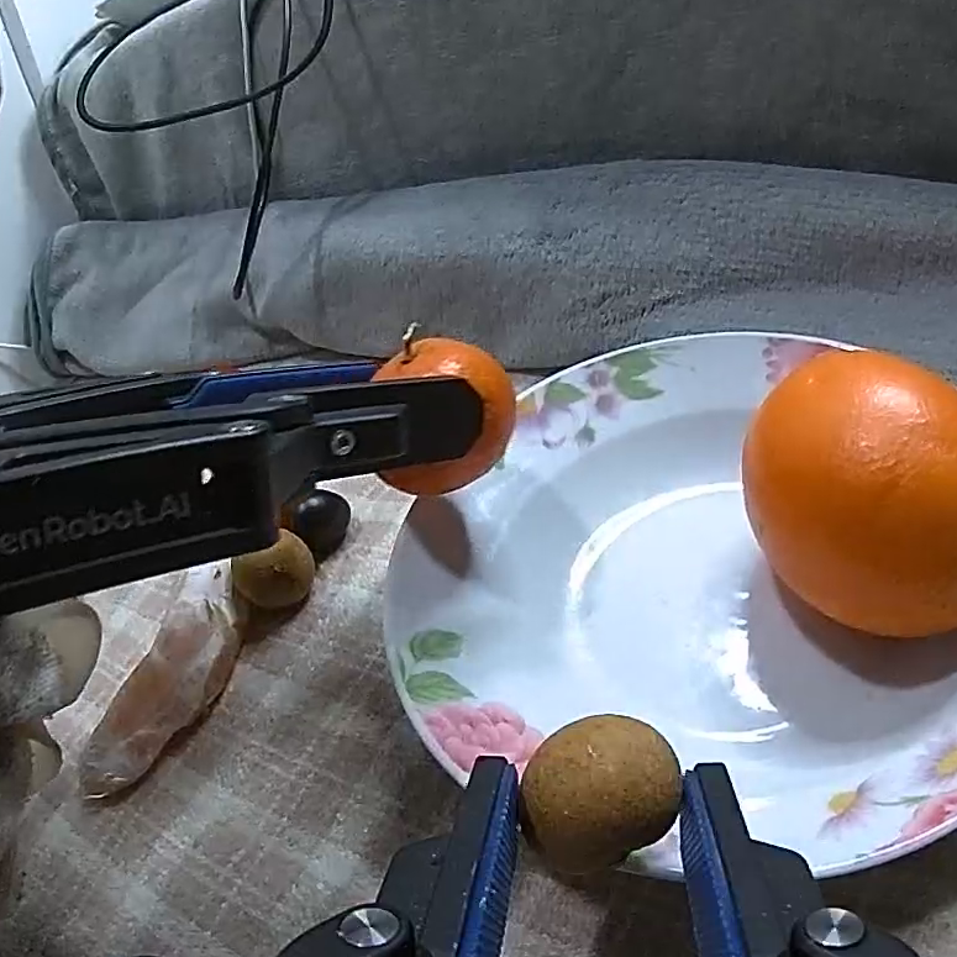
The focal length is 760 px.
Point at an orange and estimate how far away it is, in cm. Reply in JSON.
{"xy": [882, 493], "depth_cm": 15.2}
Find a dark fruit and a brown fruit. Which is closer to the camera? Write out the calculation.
Dark fruit: pixel (320, 516), depth: about 24.7 cm
Brown fruit: pixel (600, 789), depth: about 11.5 cm
Depths: 11.5 < 24.7
Closer: brown fruit
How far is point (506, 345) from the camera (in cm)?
30.2
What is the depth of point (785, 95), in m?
0.227
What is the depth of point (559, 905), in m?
0.165
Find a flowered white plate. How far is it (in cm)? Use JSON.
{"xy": [594, 577], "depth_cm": 22.0}
